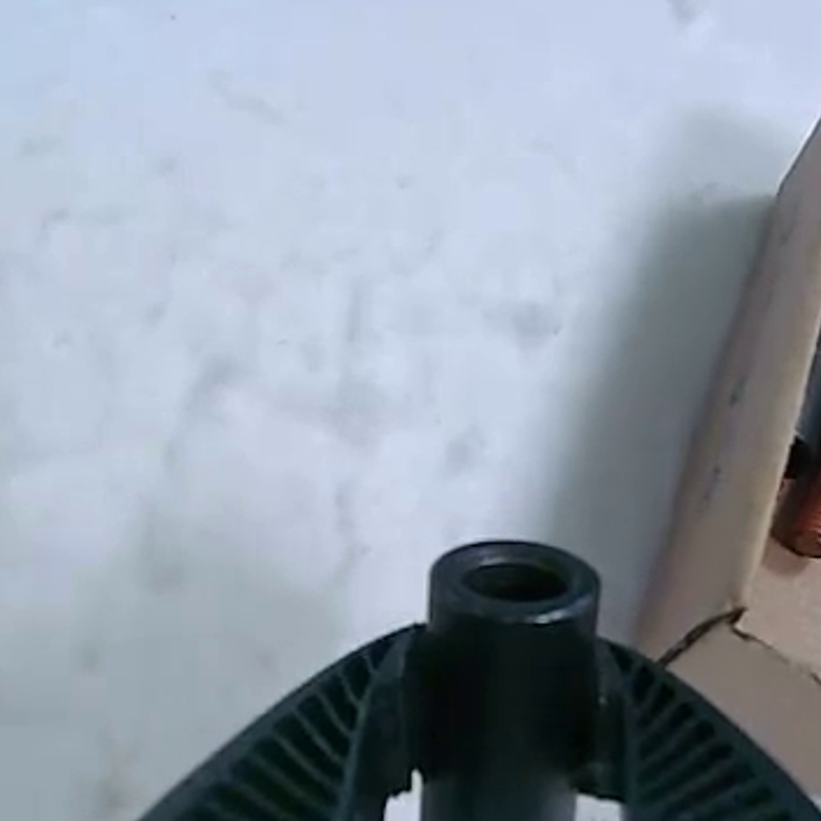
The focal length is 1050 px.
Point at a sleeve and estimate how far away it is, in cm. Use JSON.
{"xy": [510, 736], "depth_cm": 12.0}
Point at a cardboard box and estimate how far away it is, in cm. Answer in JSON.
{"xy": [750, 470], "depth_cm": 17.3}
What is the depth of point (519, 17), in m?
0.28
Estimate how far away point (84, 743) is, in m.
0.17
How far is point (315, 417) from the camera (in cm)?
21.0
